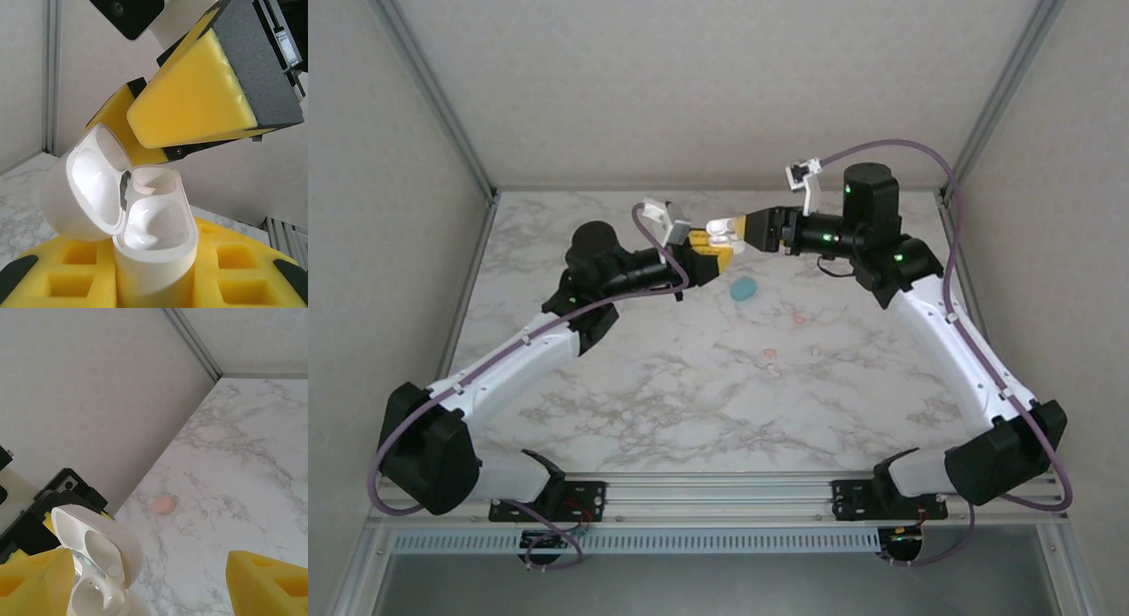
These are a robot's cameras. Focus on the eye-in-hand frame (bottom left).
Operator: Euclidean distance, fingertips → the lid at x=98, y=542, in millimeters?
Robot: Approximately 32 millimeters.
